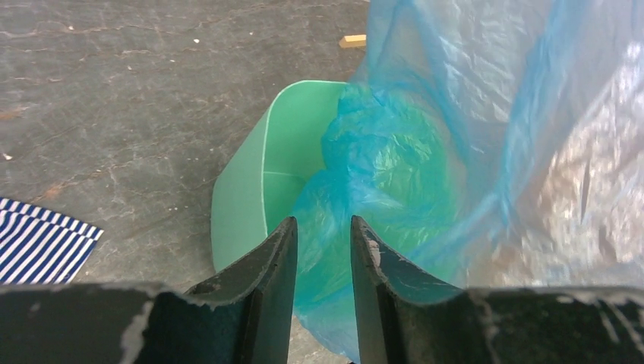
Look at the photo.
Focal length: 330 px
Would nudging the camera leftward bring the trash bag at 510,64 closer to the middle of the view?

no

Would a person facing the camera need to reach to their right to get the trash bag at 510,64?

no

